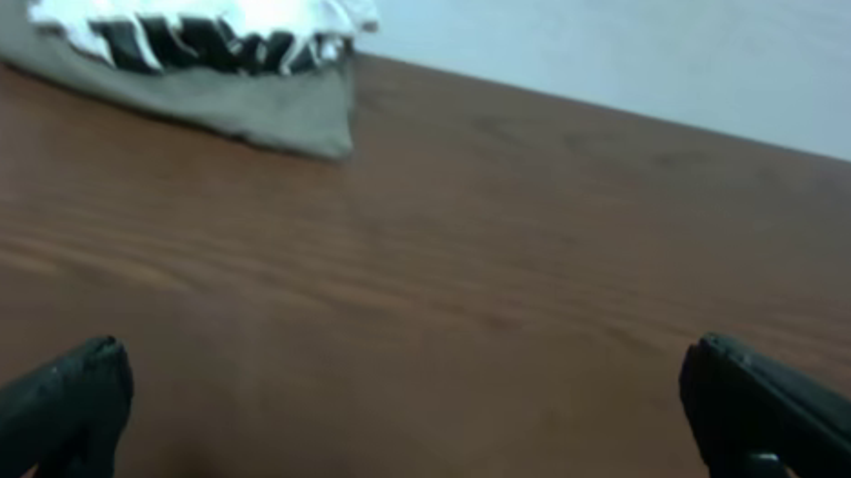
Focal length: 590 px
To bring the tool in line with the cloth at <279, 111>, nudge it left.
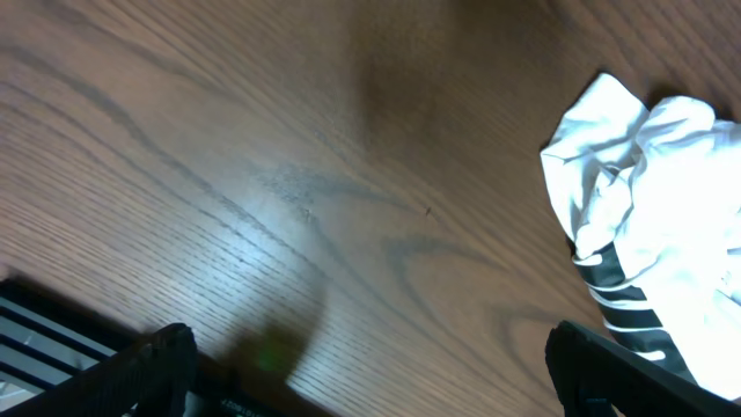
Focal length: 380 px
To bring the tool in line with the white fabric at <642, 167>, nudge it right.
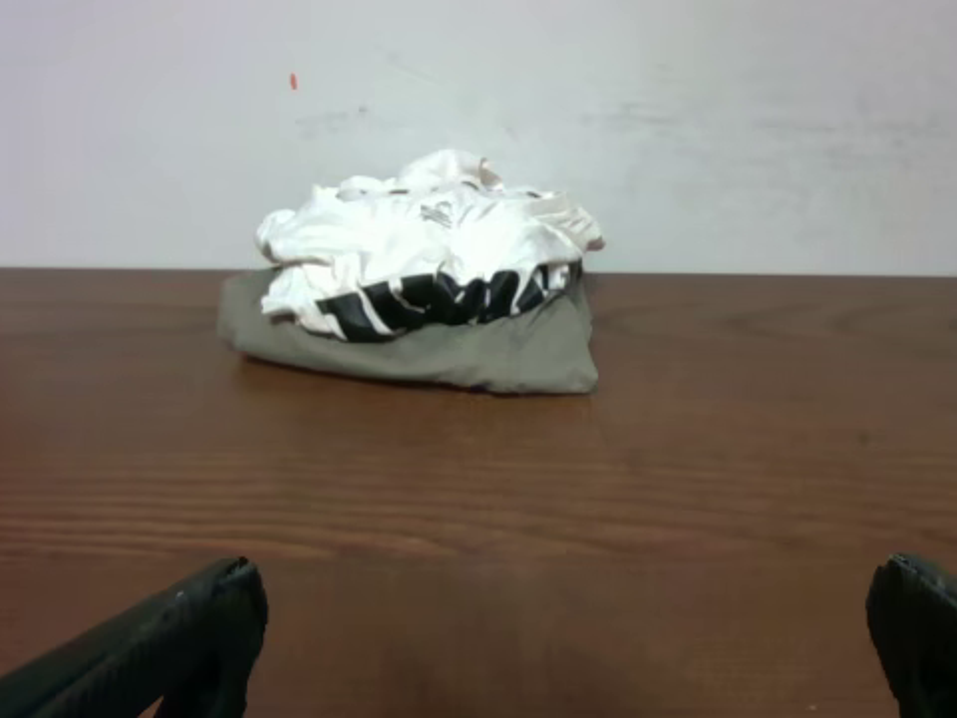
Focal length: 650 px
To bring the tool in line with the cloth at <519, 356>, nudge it left.
